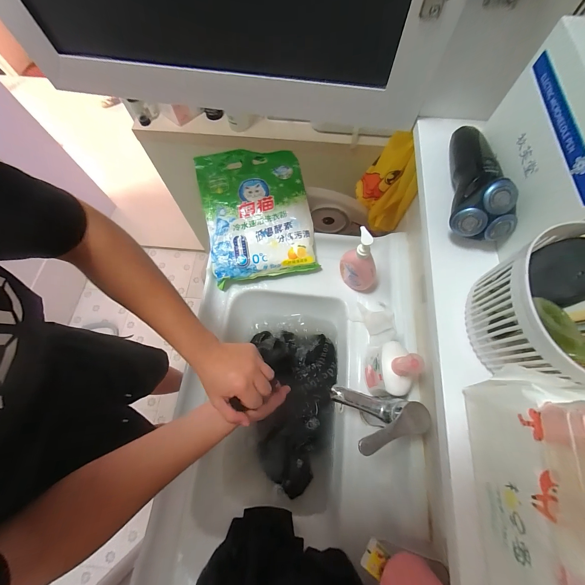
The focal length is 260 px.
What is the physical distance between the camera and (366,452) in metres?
0.36

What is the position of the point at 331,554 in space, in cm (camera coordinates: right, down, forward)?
(6.7, 45.9, 45.9)

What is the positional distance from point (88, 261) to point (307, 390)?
0.50 m

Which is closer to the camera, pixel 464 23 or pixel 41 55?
pixel 464 23

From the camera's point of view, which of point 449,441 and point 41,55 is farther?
point 41,55

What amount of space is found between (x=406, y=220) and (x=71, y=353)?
81.0cm

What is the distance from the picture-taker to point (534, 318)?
0.18 m

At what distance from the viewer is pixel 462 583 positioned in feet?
0.63

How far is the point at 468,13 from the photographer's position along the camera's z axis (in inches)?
10.14

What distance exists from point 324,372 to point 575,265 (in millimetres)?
511

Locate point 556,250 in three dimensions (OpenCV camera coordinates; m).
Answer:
(0.204, -0.032, 0.203)

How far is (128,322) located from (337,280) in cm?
129.0

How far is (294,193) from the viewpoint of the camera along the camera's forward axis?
2.153 ft

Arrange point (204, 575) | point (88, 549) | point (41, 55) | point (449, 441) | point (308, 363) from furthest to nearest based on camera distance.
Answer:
point (308, 363) → point (204, 575) → point (41, 55) → point (88, 549) → point (449, 441)

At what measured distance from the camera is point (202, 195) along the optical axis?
66.3 cm

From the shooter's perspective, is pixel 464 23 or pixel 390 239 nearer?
pixel 464 23

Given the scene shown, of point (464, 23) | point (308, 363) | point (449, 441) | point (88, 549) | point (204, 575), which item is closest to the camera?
point (449, 441)

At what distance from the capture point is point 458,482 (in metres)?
0.22

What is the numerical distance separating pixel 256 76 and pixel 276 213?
31.6cm

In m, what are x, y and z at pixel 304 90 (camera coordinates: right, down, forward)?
(0.016, -0.268, 0.347)

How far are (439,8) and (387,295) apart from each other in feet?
1.53

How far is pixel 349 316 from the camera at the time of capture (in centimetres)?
63.3

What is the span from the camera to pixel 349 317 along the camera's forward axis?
24.93 inches
